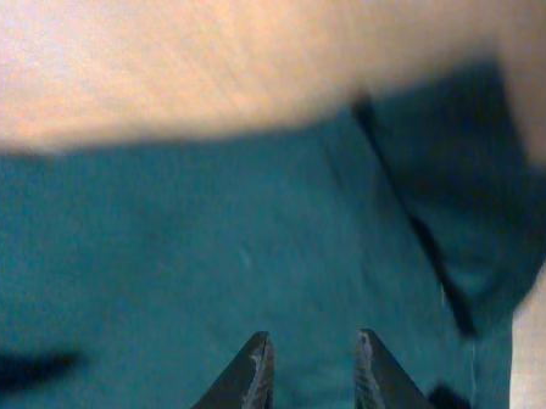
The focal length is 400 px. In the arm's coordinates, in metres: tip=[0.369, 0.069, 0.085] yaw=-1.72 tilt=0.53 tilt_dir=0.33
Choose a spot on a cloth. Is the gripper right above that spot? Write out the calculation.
Cloth: pixel (141, 250)
Going straight down, the gripper lands at: (364, 299)
Error right in the image ≈ -0.121 m
Error up in the image ≈ 0.020 m
Image right, in the arm's axes = (cos(yaw), sin(yaw)) = (cos(-1.72), sin(-1.72)) = (-0.149, -0.989)
Image up, in the arm's axes = (-sin(yaw), cos(yaw)) = (0.989, -0.149)
Move = error right × image right + error up × image up = -0.121 × (-0.149, -0.989) + 0.020 × (0.989, -0.149) = (0.038, 0.117) m
Goal = tip + move = (0.369, 0.069) + (0.038, 0.117) = (0.407, 0.186) m
Distance to move = √(0.038² + 0.117²) = 0.123 m
Lined up (within 0.02 m)? 0.123 ≥ 0.02, so no
